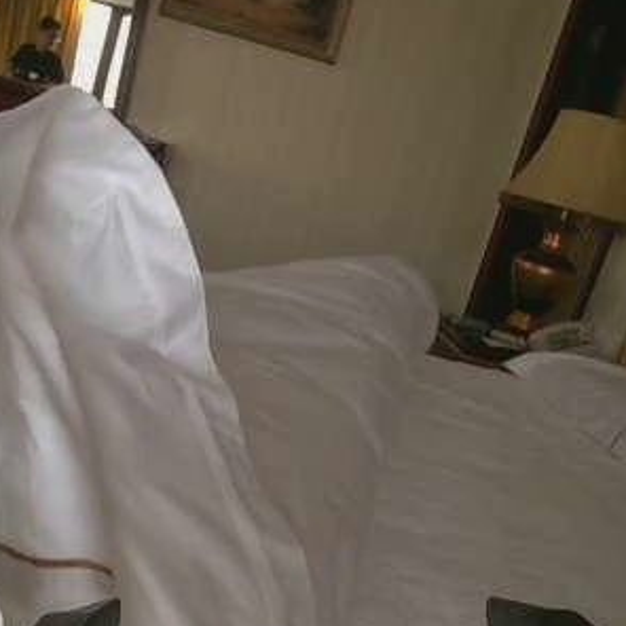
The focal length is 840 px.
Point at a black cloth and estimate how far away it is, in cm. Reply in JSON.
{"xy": [32, 64], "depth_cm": 359.0}
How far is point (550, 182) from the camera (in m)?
2.567
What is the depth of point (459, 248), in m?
3.948
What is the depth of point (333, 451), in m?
0.768
